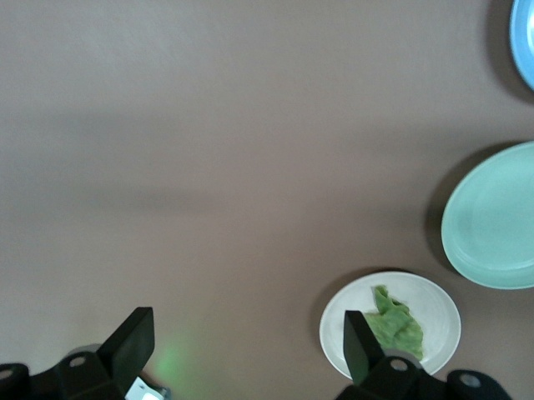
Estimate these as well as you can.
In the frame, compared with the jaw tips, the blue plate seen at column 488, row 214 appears higher.
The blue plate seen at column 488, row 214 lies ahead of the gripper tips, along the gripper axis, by 24.6 centimetres.
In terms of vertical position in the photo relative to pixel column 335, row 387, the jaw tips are further up.
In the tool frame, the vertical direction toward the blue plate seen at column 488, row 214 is up.
